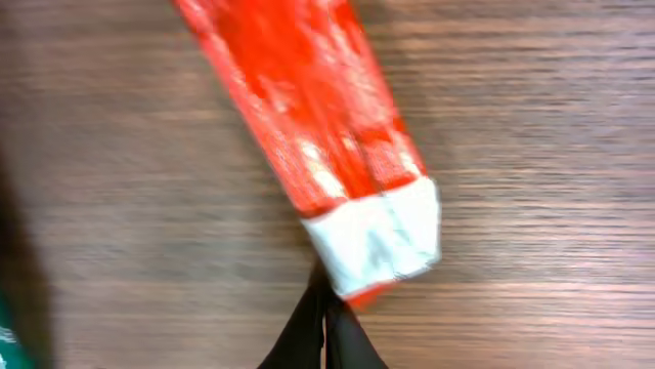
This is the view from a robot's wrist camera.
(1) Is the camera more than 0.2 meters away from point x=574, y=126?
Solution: No
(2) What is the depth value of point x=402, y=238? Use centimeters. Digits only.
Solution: 8
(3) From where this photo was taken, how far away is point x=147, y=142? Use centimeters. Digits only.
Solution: 8
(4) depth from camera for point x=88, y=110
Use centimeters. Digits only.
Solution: 7
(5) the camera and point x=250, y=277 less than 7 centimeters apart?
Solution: No
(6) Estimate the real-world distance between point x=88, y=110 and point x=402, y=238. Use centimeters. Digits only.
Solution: 8
